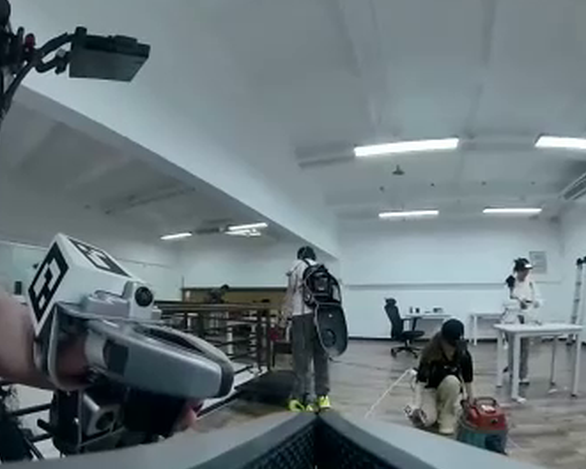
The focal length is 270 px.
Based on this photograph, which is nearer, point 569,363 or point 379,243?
point 569,363

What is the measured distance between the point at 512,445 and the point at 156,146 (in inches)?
139.78

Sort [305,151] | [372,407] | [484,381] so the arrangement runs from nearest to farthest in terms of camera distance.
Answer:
[372,407]
[484,381]
[305,151]

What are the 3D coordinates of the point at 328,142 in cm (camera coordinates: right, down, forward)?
(56.5, -153.8, 442.7)

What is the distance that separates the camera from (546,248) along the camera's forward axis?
449.0cm

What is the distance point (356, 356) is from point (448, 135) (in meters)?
4.153

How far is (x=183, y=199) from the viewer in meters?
5.912

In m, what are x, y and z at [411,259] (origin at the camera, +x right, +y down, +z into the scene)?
(2.684, 0.510, 5.720)

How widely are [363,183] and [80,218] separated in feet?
21.734

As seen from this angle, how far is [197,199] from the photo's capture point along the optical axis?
19.349ft

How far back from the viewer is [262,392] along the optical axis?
254.2cm

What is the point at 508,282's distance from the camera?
274.3cm

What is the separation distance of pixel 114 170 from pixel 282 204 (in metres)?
3.455

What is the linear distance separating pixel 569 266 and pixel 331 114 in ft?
18.430

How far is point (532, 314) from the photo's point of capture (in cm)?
241.7

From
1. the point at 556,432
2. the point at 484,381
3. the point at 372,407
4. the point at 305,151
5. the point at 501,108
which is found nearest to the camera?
the point at 556,432

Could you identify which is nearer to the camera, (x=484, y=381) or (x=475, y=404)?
(x=475, y=404)

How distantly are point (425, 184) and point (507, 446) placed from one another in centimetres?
480.3

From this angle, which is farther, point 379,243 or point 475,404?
point 379,243

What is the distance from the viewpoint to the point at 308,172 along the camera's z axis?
5.138 metres

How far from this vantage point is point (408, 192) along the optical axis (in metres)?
5.462

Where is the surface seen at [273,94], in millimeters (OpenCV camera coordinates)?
(-282, -1883, 3531)

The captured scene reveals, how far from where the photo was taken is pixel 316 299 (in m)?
2.217
